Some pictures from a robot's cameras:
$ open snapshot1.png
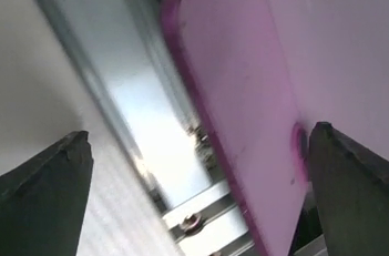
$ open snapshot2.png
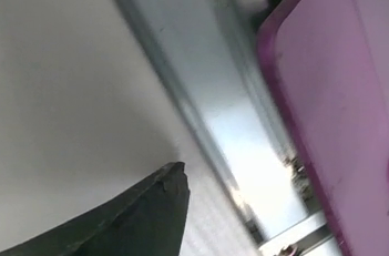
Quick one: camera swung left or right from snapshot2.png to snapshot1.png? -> right
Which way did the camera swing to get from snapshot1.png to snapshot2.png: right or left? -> left
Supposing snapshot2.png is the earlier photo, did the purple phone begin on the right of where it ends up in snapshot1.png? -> yes
